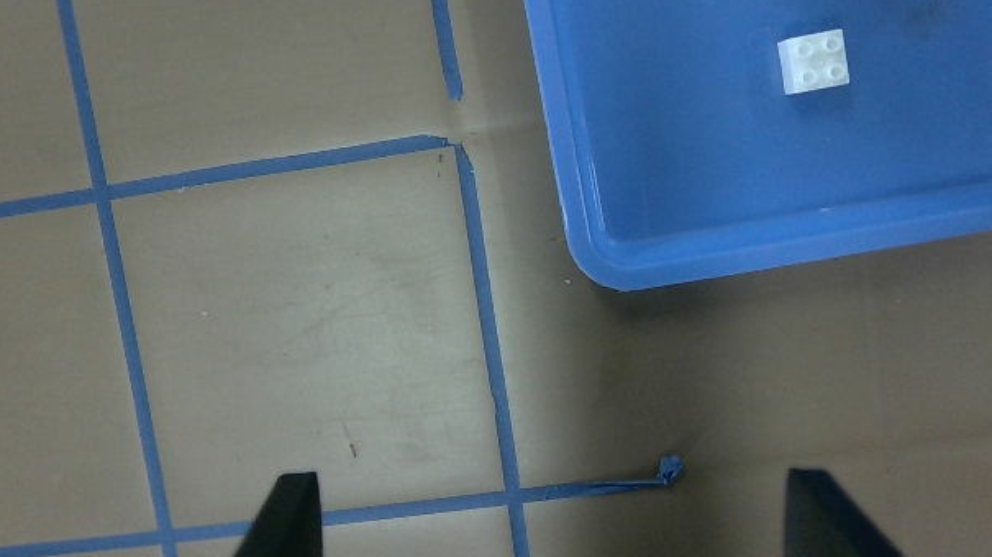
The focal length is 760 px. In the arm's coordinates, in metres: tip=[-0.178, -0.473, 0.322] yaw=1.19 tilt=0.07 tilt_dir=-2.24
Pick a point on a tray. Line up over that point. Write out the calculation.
Tray: pixel (707, 7)
Going straight down, the gripper lands at: (550, 250)
Gap right in the picture ≈ 0.097 m
Gap up in the picture ≈ 0.151 m
Picture right, in the arm's axes = (cos(yaw), sin(yaw)) = (cos(1.19), sin(1.19)) = (0.372, 0.928)
Picture up, in the arm's axes = (-sin(yaw), cos(yaw)) = (-0.928, 0.372)
Move = gap right × picture right + gap up × picture up = 0.097 × (0.372, 0.928) + 0.151 × (-0.928, 0.372) = (-0.104, 0.146) m
Target = tip + move = (-0.178, -0.473) + (-0.104, 0.146) = (-0.282, -0.327) m
Distance to move = √((-0.104)² + 0.146²) = 0.179 m
Lined up already (within 0.02 m)? 0.179 ≥ 0.02, so no
